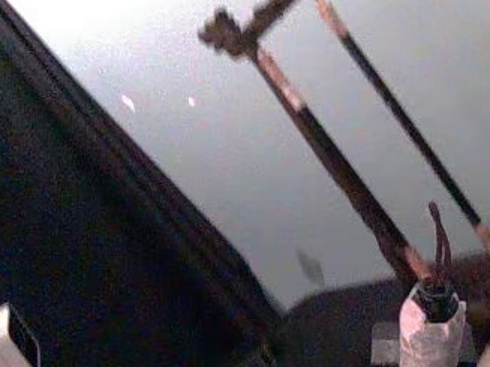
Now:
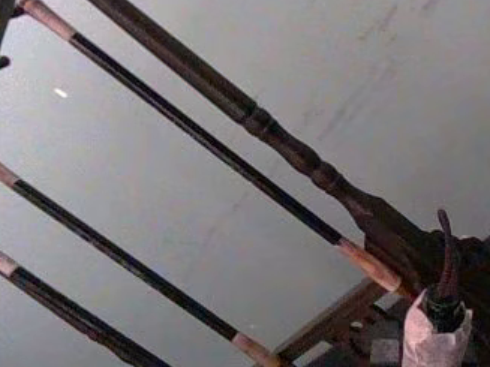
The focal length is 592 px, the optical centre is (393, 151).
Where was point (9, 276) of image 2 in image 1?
[296, 113]
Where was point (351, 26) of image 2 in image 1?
out of view
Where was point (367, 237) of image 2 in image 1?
out of view
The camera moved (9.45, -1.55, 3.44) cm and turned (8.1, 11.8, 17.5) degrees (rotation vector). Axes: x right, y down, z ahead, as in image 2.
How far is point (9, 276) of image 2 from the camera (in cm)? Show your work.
Same point in image 1: (296, 113)
Lens distortion: too large to triangulate
Depth by eye ≈ 38.2 cm
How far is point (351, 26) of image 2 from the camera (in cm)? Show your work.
Same point in image 1: out of view, so can't triangulate
Depth by eye ≈ 41.6 cm
